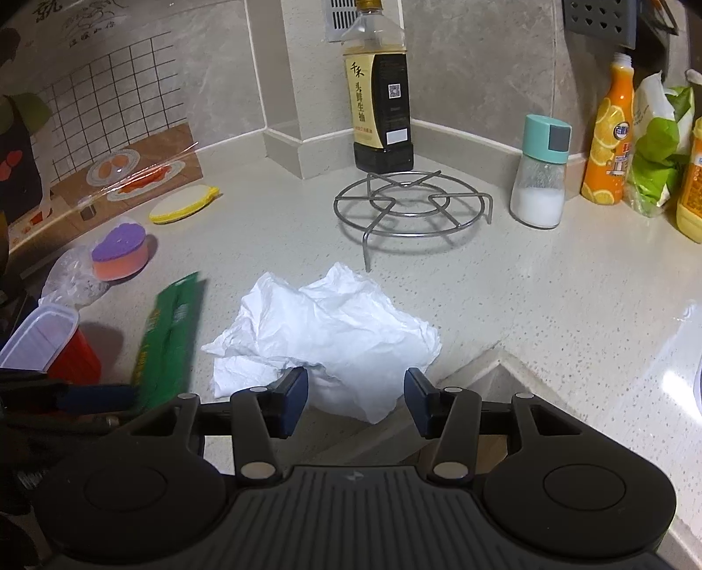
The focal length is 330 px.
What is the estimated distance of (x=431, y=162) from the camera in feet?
1.509

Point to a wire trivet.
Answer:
(408, 211)

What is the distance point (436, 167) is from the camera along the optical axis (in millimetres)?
444

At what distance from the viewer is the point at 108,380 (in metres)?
0.205

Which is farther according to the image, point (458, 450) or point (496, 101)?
point (496, 101)

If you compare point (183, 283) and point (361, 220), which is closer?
point (183, 283)

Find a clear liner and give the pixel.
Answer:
(48, 342)

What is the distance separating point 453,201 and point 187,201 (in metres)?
0.373

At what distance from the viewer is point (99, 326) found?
0.256 m

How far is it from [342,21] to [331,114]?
0.498ft

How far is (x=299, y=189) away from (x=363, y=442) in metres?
0.361

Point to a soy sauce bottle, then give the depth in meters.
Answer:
[380, 105], 0.367 meters

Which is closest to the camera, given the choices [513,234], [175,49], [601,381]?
[601,381]

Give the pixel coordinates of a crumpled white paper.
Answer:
(325,338)

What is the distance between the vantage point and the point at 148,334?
0.238 metres

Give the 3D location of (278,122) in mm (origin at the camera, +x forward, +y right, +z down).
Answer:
(495, -131, -302)

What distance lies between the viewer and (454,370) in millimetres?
191

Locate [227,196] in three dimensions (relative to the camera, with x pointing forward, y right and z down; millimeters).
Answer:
(449, -190, -152)

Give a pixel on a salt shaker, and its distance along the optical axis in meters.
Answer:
(542,176), 0.273 meters

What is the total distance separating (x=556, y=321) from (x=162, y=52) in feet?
2.245

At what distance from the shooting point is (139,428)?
0.065 meters

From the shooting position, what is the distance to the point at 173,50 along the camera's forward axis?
15.12 inches

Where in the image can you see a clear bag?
(73, 276)
